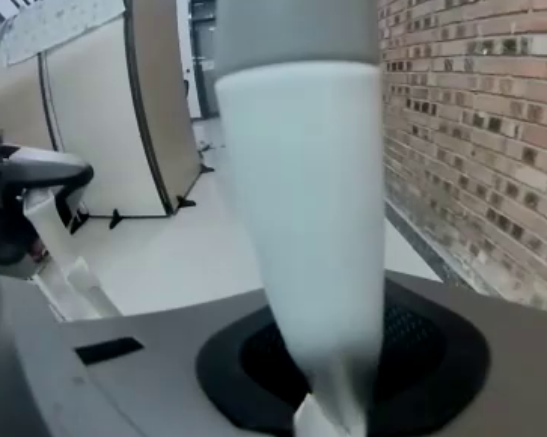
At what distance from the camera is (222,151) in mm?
3063

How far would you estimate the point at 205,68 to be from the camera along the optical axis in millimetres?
4953

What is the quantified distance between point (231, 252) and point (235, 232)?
17.7 centimetres

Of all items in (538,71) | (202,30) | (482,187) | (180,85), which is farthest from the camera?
(202,30)

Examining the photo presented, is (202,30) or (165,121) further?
(202,30)

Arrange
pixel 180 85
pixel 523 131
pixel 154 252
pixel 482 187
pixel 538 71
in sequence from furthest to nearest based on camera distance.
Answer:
pixel 180 85, pixel 154 252, pixel 482 187, pixel 523 131, pixel 538 71

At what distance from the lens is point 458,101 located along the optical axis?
1.718 ft

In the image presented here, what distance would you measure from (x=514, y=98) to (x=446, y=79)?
0.296 m

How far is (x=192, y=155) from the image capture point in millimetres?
2252

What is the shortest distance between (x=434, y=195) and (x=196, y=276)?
1.233 m

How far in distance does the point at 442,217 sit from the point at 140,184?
1.893m

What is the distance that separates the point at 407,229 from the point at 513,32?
1.031m

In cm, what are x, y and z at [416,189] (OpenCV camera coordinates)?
(67.5, -11.5, 94.2)

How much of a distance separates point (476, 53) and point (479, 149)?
1.050 ft

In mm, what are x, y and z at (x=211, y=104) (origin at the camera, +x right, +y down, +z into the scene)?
(-1662, -2706, 5345)

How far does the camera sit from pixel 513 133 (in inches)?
14.32

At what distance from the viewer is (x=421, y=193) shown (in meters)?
0.915

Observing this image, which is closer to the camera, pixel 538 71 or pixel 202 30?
pixel 538 71

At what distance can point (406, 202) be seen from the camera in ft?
3.514

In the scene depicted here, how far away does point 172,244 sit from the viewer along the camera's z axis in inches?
59.80

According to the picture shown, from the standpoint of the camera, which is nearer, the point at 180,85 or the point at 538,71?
the point at 538,71

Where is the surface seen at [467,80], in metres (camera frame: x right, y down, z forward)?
(0.601, -0.418, 0.453)

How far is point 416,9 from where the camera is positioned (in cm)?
53.8
